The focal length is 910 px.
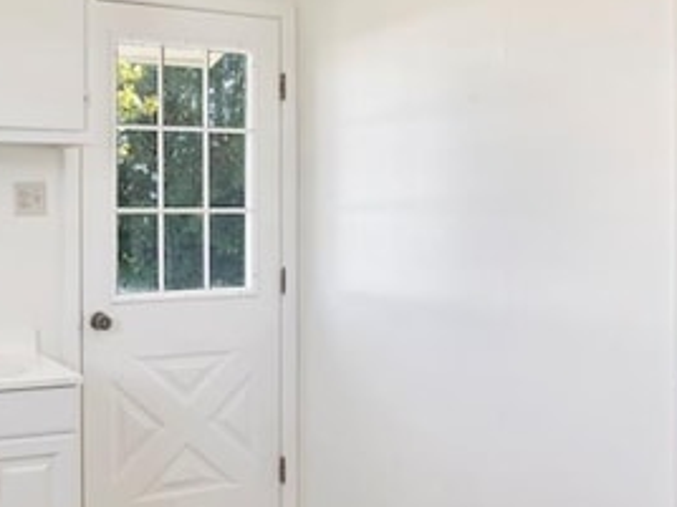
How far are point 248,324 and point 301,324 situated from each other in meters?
0.23

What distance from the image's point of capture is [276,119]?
3469 mm

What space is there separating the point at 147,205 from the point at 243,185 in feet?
1.33

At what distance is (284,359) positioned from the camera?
3.56 meters

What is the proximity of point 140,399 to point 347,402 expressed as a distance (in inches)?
29.2

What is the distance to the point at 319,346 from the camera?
11.5 feet

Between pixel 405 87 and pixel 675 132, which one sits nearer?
pixel 675 132

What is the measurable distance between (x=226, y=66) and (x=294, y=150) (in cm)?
42

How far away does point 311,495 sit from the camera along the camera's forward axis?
356cm

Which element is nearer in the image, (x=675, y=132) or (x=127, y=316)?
(x=675, y=132)

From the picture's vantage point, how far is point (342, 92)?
3.31m

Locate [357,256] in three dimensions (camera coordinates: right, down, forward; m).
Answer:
(0.06, 0.01, 3.28)

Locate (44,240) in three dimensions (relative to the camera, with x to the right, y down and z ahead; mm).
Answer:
(-992, -38, 2963)

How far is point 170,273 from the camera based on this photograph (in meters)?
3.28

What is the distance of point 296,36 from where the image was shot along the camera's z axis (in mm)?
3496

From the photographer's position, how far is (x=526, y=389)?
2717mm

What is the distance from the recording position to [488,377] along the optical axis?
9.26ft

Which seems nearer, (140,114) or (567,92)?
(567,92)

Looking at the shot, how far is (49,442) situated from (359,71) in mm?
1634

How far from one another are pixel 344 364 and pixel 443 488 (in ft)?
1.91

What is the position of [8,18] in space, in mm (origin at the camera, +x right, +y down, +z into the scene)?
(-958, -686, 2499)
